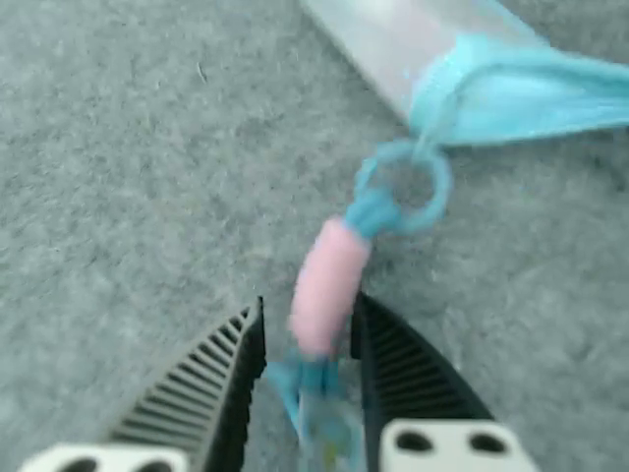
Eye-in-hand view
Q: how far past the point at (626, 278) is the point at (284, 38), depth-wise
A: The depth of the point at (284, 38) exceeds that of the point at (626, 278) by 7 centimeters.
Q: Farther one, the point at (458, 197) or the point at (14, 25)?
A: Of the point at (458, 197) and the point at (14, 25), the one farther from the camera is the point at (14, 25).
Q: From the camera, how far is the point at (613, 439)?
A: Measured from the camera, the point at (613, 439) is 15 centimeters away.
